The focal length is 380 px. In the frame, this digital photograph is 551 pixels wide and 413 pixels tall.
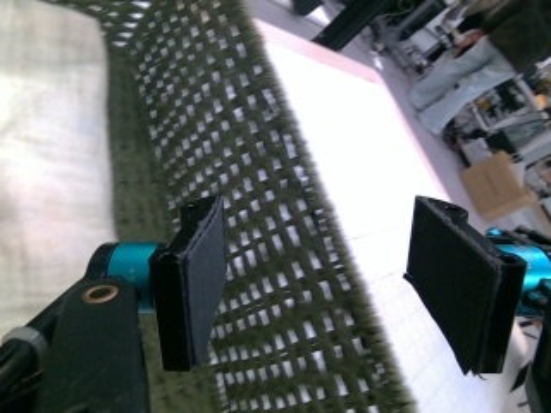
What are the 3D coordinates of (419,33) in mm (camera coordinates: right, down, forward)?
(1390, -1674, 3569)

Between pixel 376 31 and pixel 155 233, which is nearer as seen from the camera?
pixel 155 233

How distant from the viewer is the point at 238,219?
19.5 centimetres

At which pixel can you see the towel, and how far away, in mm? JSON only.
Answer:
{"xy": [12, 162], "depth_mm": 166}

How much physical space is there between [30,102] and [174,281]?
0.16 meters

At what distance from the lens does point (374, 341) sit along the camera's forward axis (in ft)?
0.47

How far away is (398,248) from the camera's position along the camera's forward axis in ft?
1.47

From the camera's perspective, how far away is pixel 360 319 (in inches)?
5.77

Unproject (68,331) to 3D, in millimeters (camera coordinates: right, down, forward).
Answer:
(-33, 20, 59)

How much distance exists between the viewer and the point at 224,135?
20.3cm

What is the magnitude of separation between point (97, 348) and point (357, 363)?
0.12 meters

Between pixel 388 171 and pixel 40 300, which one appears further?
pixel 388 171

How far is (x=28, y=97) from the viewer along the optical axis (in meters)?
0.18

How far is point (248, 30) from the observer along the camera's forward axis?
0.625ft

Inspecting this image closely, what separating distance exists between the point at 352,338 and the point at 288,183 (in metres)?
0.07

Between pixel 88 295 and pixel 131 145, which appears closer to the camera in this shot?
pixel 88 295

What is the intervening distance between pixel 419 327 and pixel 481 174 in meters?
2.98

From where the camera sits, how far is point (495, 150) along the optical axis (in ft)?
11.11
